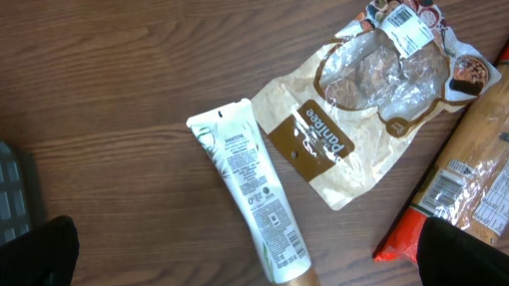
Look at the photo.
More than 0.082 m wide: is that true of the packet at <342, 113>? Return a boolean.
true
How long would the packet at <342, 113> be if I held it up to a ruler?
I'd guess 0.217 m.
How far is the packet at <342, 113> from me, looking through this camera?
0.335 m, roughly.
